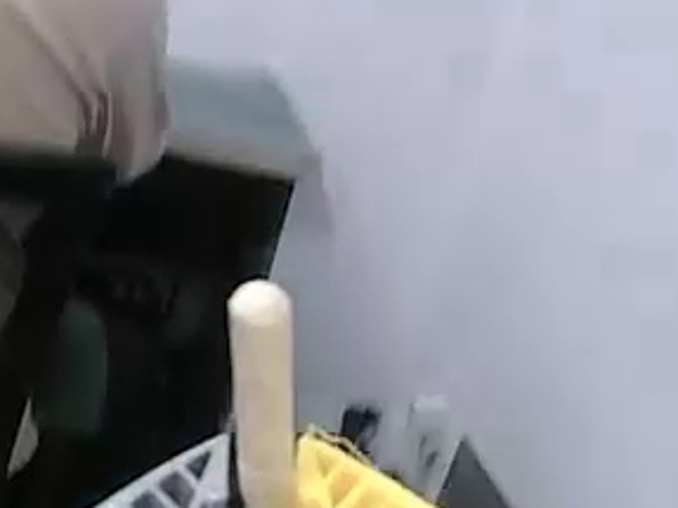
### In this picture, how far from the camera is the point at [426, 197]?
around 1.50 m

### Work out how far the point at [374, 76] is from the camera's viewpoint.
around 1.43 m

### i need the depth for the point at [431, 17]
around 1.41 m

